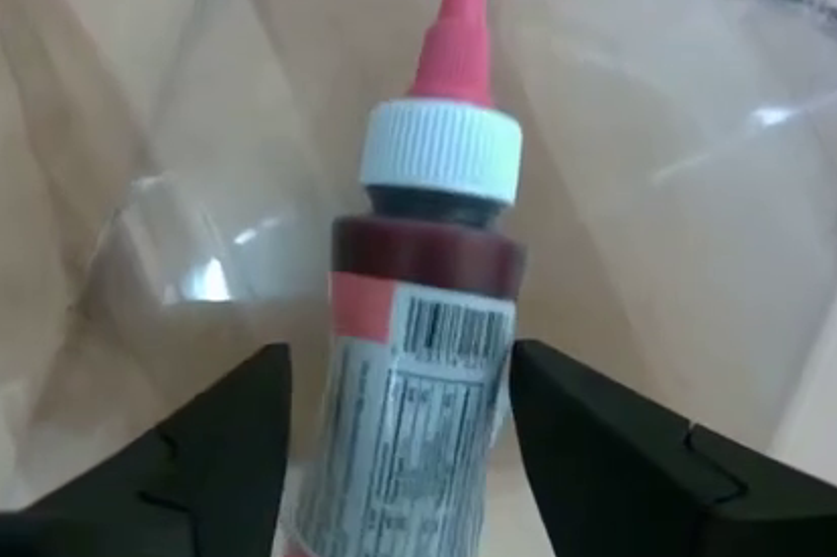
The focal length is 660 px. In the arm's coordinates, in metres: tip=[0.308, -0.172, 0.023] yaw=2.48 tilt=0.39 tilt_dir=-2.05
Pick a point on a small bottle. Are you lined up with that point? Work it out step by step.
Small bottle: pixel (408, 383)
Going straight down, the gripper lands at: (418, 380)
Gap right in the image ~ -0.002 m
Gap up in the image ~ 0.001 m
Image right, in the arm's axes = (cos(yaw), sin(yaw)) = (cos(2.48), sin(2.48)) = (-0.789, 0.614)
Image up, in the arm's axes = (-sin(yaw), cos(yaw)) = (-0.614, -0.789)
Move = gap right * image right + gap up * image up = -0.002 * (-0.789, 0.614) + 0.001 * (-0.614, -0.789) = (0.001, -0.002) m
Goal = tip + move = (0.308, -0.172) + (0.001, -0.002) = (0.309, -0.174) m
Distance to move = sqrt(0.001**2 + (-0.002)**2) = 0.002 m
Lined up (within 0.02 m)? 0.002 < 0.02, so yes
